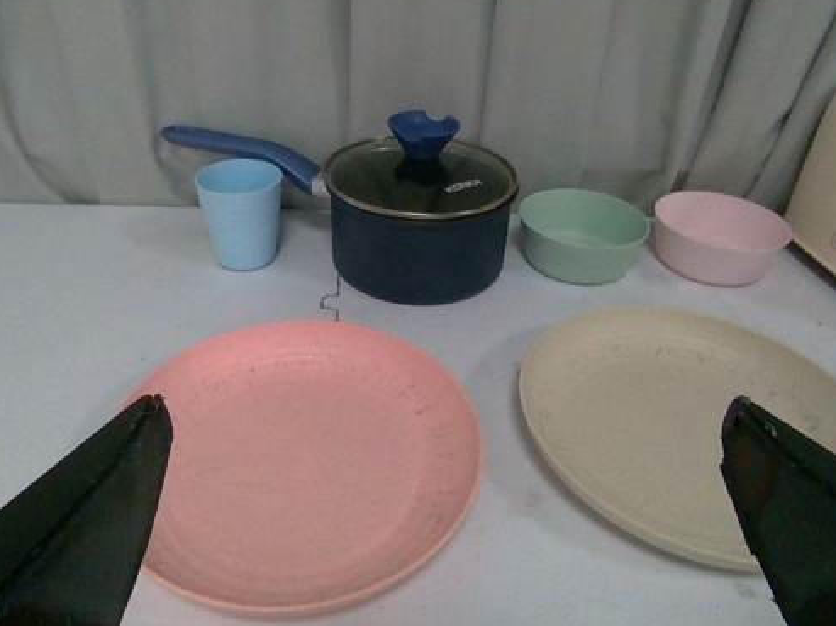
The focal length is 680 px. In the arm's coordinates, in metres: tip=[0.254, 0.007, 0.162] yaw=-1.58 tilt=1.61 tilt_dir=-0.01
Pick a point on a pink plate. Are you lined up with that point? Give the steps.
Pink plate: pixel (304, 458)
Where the gripper would land if lowered vertically: below the image
Offset right in the image: about -0.041 m
Offset up in the image: about 0.237 m
Image right, in the arm's axes = (cos(yaw), sin(yaw)) = (cos(-1.58), sin(-1.58)) = (-0.009, -1.000)
Image up, in the arm's axes = (-sin(yaw), cos(yaw)) = (1.000, -0.009)
Move = offset right * image right + offset up * image up = -0.041 * (-0.009, -1.000) + 0.237 * (1.000, -0.009) = (0.237, 0.039) m
New position = tip + move = (0.254, 0.007) + (0.237, 0.039) = (0.491, 0.046) m
Distance to move = sqrt(0.237^2 + 0.039^2) = 0.240 m
Lined up (within 0.02 m)? 0.240 >= 0.02, so no
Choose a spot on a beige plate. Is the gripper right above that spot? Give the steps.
Beige plate: pixel (694, 426)
Where the gripper would land if lowered vertically: below the image
Offset right in the image: about 0.216 m
Offset up in the image: about 0.265 m
Image right, in the arm's axes = (cos(yaw), sin(yaw)) = (cos(-1.58), sin(-1.58)) = (-0.009, -1.000)
Image up, in the arm's axes = (-sin(yaw), cos(yaw)) = (1.000, -0.009)
Move = offset right * image right + offset up * image up = 0.216 * (-0.009, -1.000) + 0.265 * (1.000, -0.009) = (0.263, -0.218) m
New position = tip + move = (0.254, 0.007) + (0.263, -0.218) = (0.517, -0.211) m
Distance to move = sqrt(0.263^2 + (-0.218)^2) = 0.342 m
Lined up (within 0.02 m)? 0.342 >= 0.02, so no
